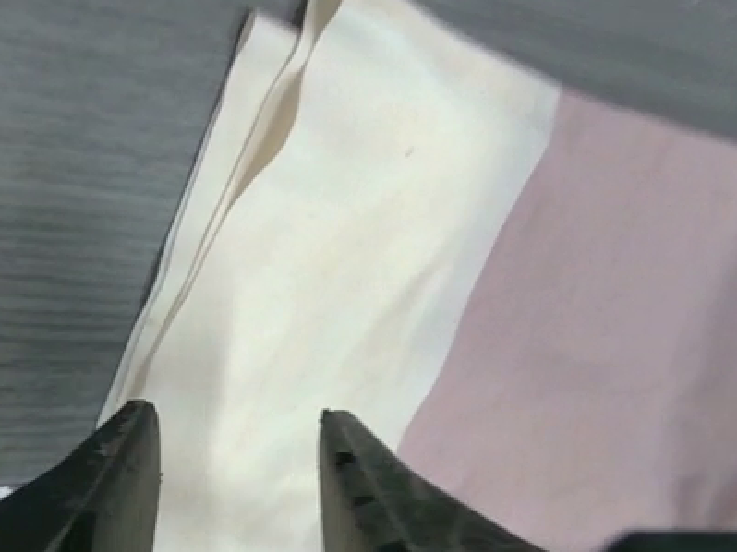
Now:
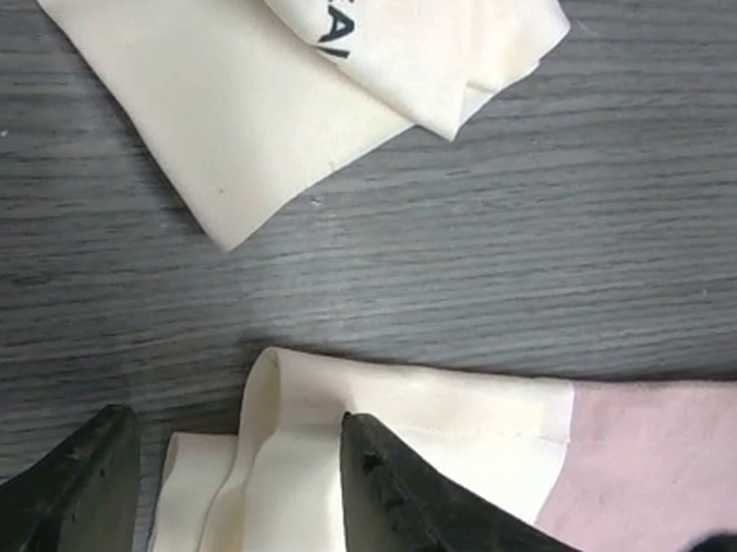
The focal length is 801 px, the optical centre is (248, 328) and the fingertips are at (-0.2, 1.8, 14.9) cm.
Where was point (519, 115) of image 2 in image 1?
out of view
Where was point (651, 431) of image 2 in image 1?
[615, 146]
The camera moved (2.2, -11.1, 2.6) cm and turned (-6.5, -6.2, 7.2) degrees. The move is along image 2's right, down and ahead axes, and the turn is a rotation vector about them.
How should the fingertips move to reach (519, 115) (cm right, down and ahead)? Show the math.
Same point in image 1: out of view, so can't triangulate
Estimated depth ≈ 16.3 cm
Right of the camera = (x − centre x) × depth ÷ focal length = (519 − 248) × 16.3 ÷ 801 = 5.5 cm
Down from the camera = (y − centre y) × depth ÷ focal length = (115 − 328) × 16.3 ÷ 801 = -4.3 cm
From the fingertips = (right, down, depth) − fingertips = (5.5, -4.3, 16.3) − (-0.2, 1.8, 14.9) = (5.7, -6.1, 1.4) cm
Is that point where the fingertips would close? no
